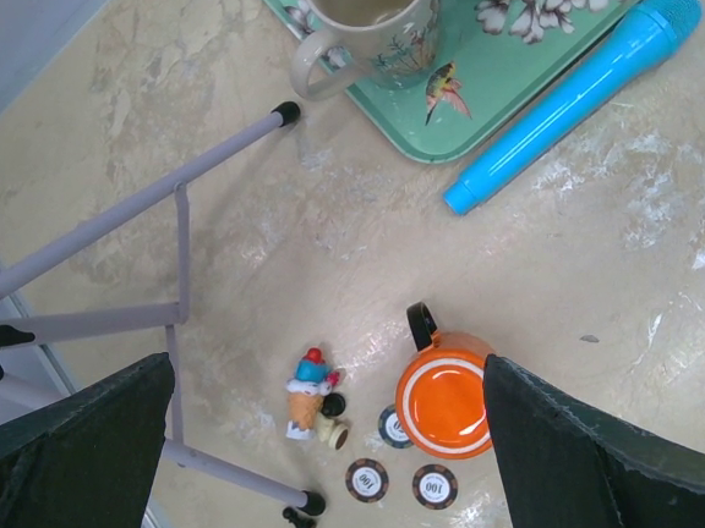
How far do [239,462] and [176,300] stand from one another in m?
0.17

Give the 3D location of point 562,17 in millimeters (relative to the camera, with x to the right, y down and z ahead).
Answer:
(176, -207, 443)

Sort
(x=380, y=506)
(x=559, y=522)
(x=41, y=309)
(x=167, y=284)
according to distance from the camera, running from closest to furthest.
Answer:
1. (x=559, y=522)
2. (x=380, y=506)
3. (x=167, y=284)
4. (x=41, y=309)

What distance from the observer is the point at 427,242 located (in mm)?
469

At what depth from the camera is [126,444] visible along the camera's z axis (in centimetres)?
11.3

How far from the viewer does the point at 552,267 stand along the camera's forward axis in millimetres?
443

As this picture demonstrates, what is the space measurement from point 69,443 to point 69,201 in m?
0.54

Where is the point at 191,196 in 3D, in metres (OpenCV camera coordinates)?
(-0.160, -0.067, 0.526)

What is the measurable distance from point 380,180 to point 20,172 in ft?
1.32

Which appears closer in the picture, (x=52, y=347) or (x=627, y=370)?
(x=627, y=370)

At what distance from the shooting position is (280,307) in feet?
1.64

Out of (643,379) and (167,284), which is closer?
(643,379)

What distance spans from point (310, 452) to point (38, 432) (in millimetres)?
429

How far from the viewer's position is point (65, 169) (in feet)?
1.85

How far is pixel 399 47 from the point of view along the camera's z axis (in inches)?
14.84

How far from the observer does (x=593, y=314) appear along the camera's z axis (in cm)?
43.4

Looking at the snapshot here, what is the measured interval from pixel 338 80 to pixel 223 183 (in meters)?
0.15

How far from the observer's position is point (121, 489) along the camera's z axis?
0.11 meters

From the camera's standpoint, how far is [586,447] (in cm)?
8.2

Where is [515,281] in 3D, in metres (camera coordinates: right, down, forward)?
(0.140, 0.015, 0.450)

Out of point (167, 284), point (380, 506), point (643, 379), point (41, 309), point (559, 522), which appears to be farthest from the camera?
point (41, 309)

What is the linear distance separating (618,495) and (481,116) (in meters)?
0.42

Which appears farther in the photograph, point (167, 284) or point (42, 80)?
point (42, 80)
